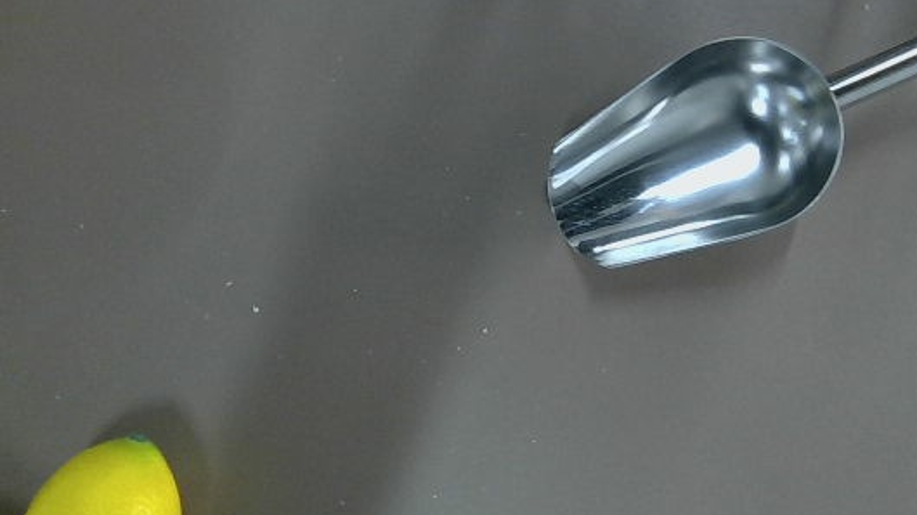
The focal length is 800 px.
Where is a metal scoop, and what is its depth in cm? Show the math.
Position in the image: (721, 146)
Opposite edges: (744, 38), (821, 192)
Apparent size = √((821 − 744)² + (192 − 38)²) = 172 px
Actual size ≈ 8.5 cm
Depth = focal length × actual size ÷ apparent size = 800 × 8.5 ÷ 172 = 39.5 cm
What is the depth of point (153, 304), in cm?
40.9
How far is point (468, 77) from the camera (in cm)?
43.0
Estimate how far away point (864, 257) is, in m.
0.43
